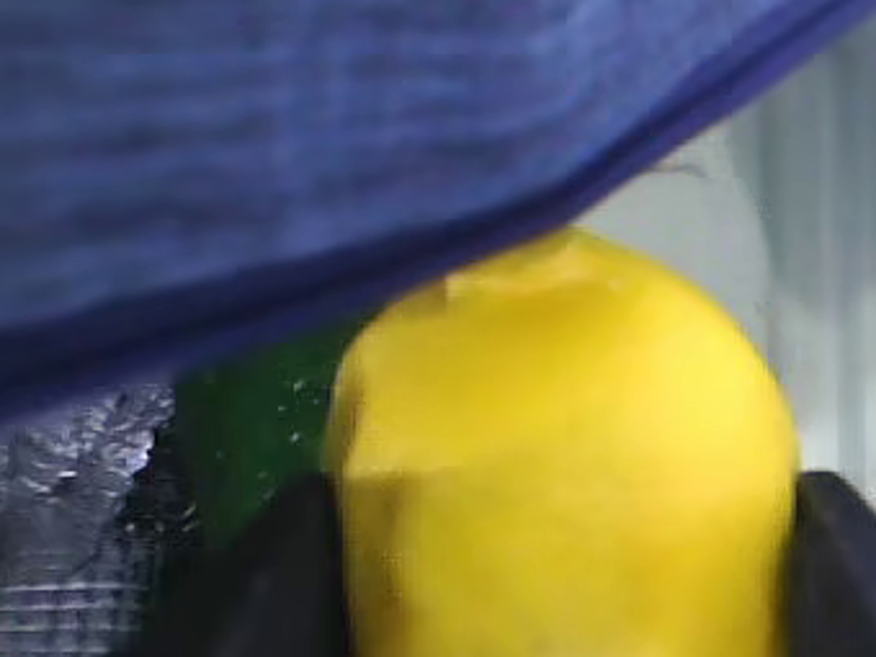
- end effector tip to the lemon at <562, 562> distance: 1.9 cm
